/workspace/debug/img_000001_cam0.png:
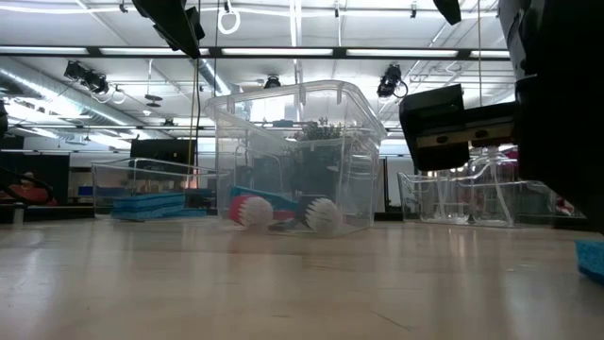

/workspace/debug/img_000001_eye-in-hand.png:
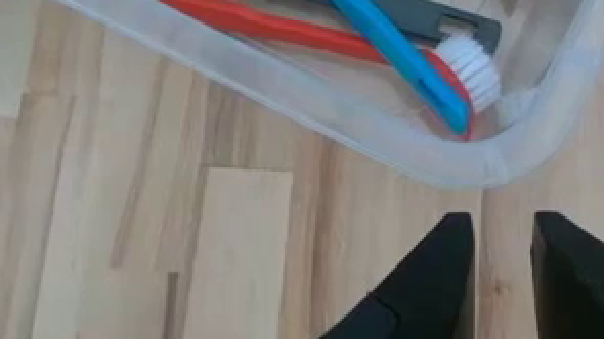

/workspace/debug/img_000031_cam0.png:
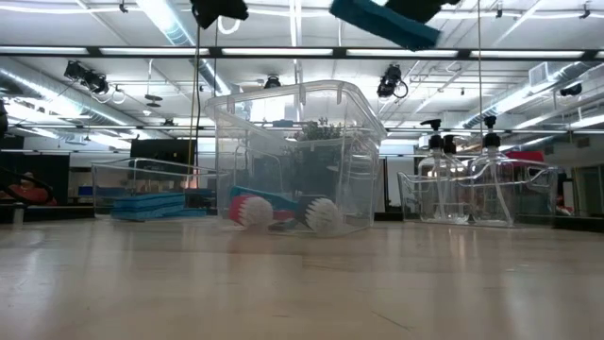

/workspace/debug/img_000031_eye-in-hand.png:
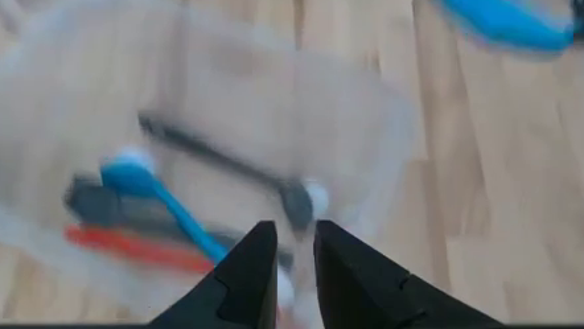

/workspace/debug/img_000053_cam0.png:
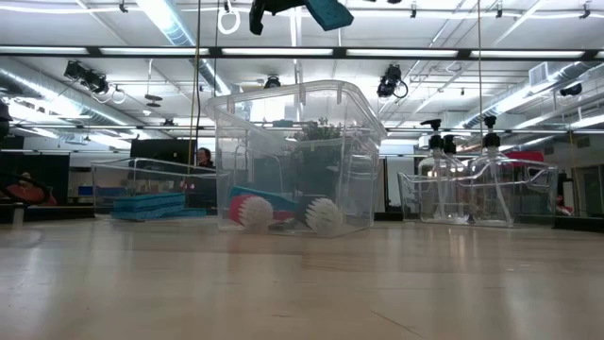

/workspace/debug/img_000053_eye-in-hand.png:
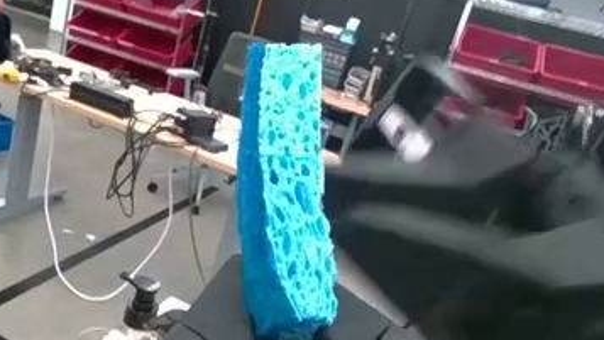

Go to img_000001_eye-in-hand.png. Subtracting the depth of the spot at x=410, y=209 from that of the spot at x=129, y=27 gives -12 cm.
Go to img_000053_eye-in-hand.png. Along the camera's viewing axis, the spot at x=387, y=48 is 484 cm out.
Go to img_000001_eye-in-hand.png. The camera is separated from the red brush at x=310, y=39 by 32 cm.
